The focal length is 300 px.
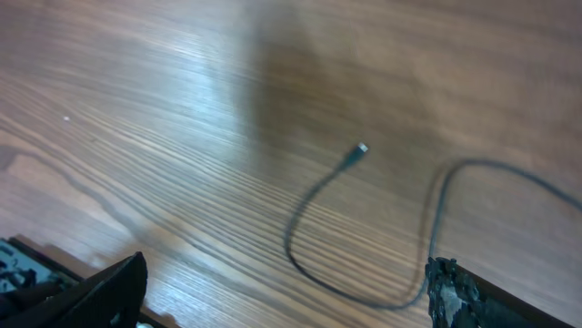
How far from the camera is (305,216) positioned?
367mm

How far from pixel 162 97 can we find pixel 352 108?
27.5cm

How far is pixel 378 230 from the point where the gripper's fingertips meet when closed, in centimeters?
27.7

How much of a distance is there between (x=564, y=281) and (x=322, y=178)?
0.891ft

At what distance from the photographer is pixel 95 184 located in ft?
1.437

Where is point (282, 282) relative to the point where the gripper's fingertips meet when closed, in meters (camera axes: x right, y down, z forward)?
(-0.007, 0.111, 0.266)

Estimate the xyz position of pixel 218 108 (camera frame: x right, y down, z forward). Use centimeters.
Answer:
(-9.7, -7.6, 41.3)

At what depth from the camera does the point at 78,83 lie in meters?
0.471

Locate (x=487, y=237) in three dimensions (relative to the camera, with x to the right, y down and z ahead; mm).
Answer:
(220, 81, 322)

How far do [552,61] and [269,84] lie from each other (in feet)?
1.096

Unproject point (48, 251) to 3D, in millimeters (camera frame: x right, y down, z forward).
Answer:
(-360, 132, 439)

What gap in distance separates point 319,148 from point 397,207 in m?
0.117

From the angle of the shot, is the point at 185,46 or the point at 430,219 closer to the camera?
the point at 430,219

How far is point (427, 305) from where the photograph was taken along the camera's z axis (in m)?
0.325

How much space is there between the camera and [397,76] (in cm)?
36.8

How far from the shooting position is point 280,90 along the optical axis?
398mm

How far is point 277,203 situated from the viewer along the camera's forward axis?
376 millimetres

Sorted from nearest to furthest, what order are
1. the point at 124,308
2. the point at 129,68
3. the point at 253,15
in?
the point at 124,308 < the point at 253,15 < the point at 129,68

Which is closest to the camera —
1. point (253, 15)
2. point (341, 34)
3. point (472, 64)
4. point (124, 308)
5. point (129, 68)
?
point (124, 308)

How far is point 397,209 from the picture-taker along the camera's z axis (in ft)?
1.134

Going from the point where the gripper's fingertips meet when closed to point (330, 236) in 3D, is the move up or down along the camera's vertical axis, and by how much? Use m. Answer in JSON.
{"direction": "down", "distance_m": 0.053}

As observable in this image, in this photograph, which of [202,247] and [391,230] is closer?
[391,230]

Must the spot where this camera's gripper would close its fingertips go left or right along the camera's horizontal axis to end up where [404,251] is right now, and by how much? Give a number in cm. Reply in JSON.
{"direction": "right", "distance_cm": 13.4}

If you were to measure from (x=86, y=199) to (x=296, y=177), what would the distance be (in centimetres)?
32.0

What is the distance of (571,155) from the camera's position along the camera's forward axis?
317 millimetres

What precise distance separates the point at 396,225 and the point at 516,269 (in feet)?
0.421

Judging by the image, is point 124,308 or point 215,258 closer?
point 124,308
